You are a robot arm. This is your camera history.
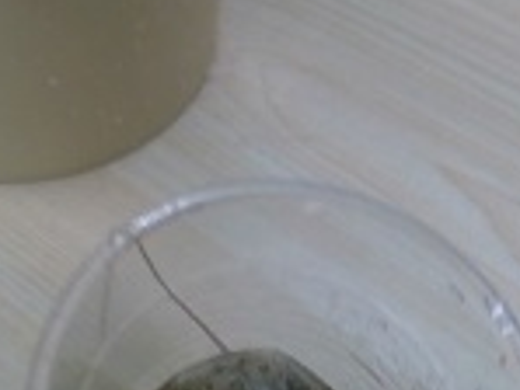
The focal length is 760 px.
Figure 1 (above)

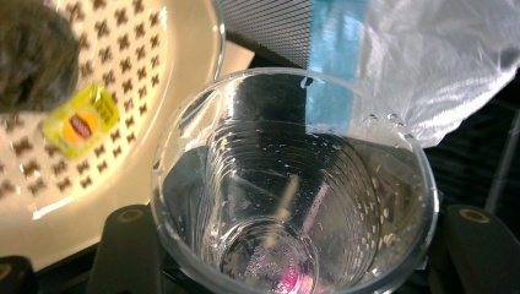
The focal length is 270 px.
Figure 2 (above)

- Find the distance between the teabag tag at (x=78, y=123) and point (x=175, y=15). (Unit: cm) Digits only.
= 7.4
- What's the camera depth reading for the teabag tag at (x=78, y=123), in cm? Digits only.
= 12.0
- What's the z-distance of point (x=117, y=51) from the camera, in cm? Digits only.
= 12.4
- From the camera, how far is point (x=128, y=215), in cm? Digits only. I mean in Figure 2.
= 7.4
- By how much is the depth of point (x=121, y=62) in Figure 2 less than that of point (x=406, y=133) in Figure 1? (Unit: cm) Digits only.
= 13.0
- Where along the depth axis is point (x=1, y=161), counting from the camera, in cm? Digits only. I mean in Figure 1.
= 21.6
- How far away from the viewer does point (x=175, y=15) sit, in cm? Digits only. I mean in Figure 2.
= 14.2
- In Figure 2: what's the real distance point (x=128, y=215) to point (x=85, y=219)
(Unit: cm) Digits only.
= 8.5
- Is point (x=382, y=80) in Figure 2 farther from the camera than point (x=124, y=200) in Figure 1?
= no
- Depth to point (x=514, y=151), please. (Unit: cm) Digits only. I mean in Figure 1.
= 26.0
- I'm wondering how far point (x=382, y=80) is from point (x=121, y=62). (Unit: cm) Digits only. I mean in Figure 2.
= 13.1
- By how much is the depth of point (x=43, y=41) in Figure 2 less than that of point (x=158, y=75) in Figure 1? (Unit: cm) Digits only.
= 12.7
